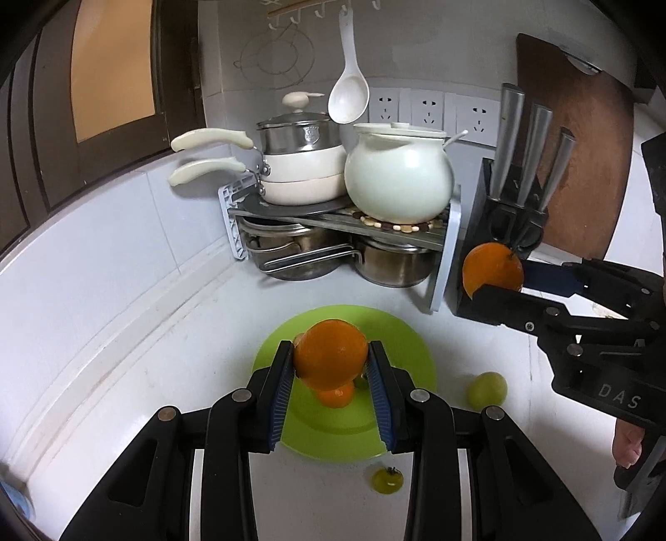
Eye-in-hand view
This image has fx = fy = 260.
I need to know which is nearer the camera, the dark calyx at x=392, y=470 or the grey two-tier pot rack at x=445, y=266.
The dark calyx is closer to the camera.

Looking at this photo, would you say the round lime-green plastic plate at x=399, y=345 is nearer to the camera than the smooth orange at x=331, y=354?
nope

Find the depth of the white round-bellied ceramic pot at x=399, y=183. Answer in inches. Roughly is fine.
Somewhere near 11 in.

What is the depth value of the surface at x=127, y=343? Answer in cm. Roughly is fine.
Estimated at 32 cm.

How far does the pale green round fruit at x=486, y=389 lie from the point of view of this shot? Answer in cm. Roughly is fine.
Close to 22 cm.

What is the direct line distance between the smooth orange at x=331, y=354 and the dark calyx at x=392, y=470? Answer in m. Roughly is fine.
Approximately 0.17 m.

